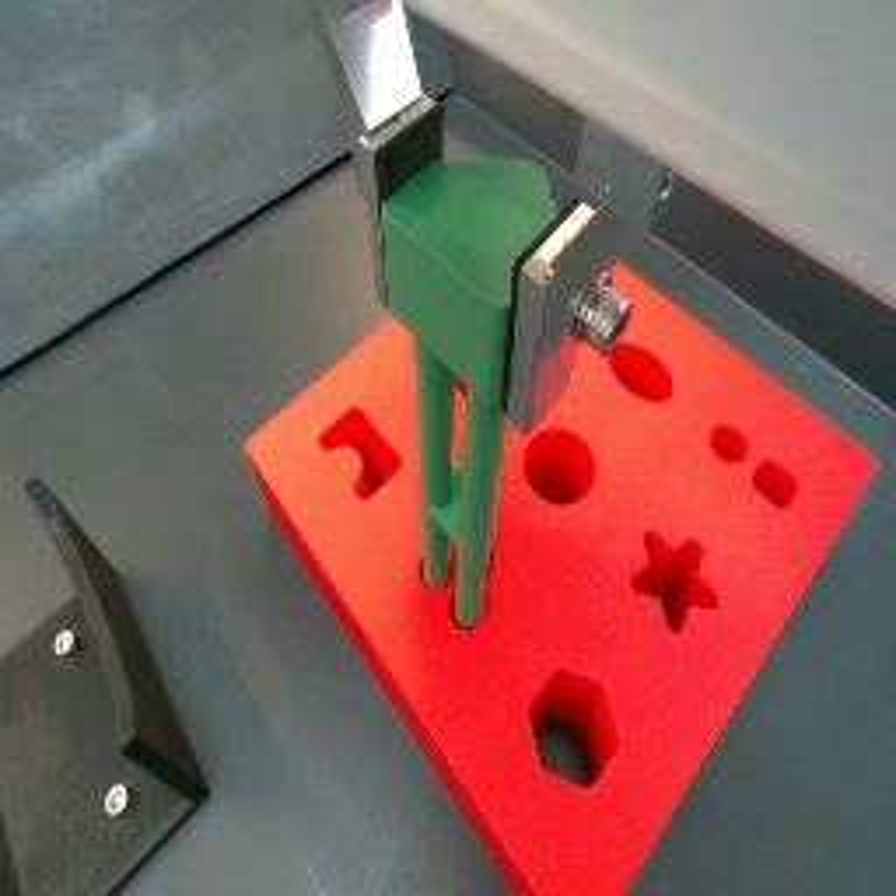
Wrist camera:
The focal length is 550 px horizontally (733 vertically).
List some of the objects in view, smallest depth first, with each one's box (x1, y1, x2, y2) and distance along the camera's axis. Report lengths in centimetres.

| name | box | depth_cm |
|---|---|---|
| red shape sorter block | [248, 270, 875, 896] | 25.3 |
| black metal bracket | [0, 480, 206, 896] | 25.6 |

